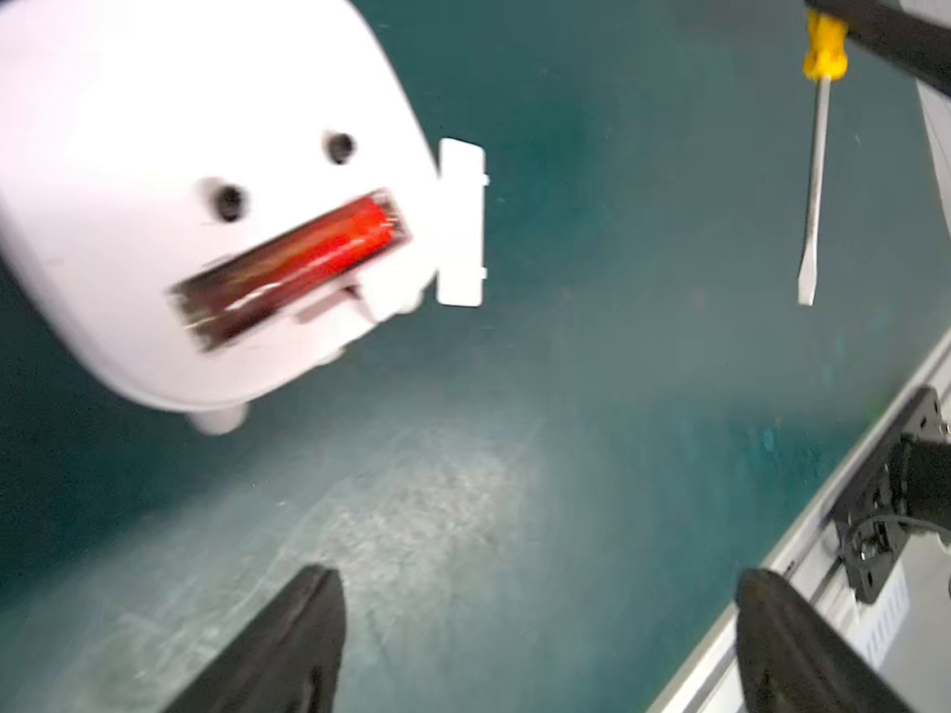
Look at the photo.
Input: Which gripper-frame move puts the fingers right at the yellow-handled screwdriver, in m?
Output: 0.124 m to the right, 0.068 m up and 0.192 m forward, gripper frame.
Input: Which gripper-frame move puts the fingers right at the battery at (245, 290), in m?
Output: 0.065 m to the left, 0.034 m up and 0.046 m forward, gripper frame.
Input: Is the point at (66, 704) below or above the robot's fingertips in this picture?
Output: The point at (66, 704) appears below the robot's fingertips in the picture.
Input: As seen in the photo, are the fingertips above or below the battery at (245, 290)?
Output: In the photo, the fingertips are below the battery at (245, 290).
